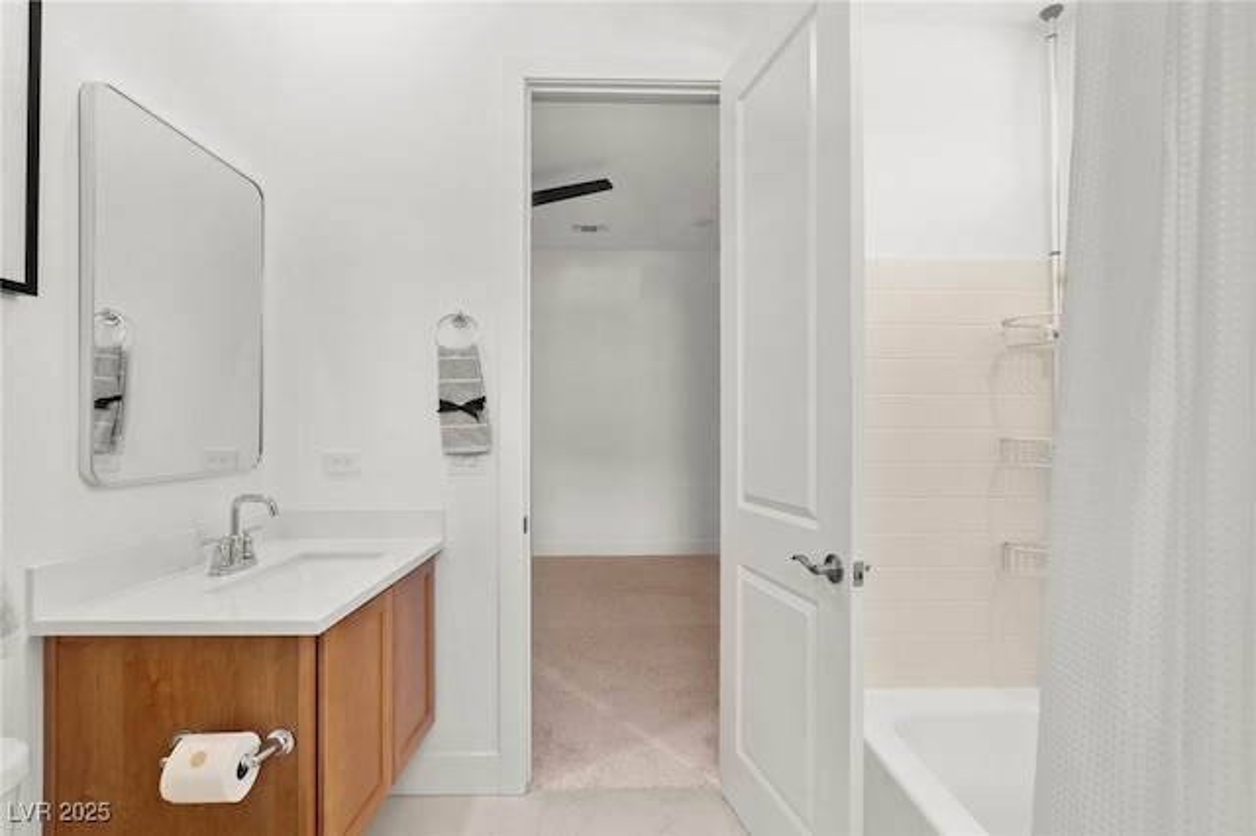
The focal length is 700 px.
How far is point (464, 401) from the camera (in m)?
2.297
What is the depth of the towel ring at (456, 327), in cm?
233.4
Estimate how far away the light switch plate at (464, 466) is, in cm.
233.4
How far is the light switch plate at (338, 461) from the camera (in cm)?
232.8
